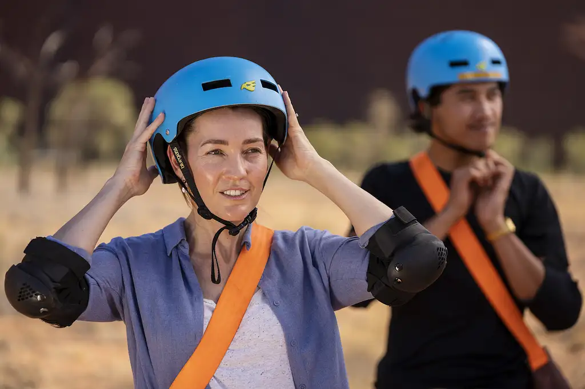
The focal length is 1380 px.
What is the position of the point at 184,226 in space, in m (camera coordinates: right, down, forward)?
(-0.38, 0.11, 4.87)

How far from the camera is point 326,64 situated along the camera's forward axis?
48.0ft

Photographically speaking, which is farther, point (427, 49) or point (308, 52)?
point (308, 52)

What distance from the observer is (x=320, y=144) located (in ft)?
49.5

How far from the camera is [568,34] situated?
48.8 feet

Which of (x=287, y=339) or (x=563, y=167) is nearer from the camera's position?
(x=287, y=339)

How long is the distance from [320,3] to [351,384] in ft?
14.5

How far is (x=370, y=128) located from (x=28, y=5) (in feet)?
13.7

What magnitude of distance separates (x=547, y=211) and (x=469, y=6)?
915 centimetres

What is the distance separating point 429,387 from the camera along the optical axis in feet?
18.9

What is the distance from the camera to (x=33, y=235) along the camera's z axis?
13.8 m

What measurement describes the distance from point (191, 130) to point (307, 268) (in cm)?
60

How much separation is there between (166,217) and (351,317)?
229 centimetres

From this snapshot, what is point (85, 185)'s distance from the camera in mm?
14242

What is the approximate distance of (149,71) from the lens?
45.9 feet

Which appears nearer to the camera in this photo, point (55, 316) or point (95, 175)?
point (55, 316)

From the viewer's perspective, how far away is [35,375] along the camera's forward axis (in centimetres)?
1133

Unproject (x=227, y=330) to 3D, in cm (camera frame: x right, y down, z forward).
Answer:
(-20, 41, 419)

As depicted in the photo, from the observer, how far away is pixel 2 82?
13648 millimetres

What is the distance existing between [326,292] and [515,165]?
12.1 metres

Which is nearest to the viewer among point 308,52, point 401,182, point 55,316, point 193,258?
point 55,316

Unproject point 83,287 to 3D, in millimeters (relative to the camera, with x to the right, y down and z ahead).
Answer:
(-621, 277, 4086)

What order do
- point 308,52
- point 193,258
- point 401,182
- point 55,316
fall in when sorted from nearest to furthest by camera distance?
point 55,316 < point 193,258 < point 401,182 < point 308,52
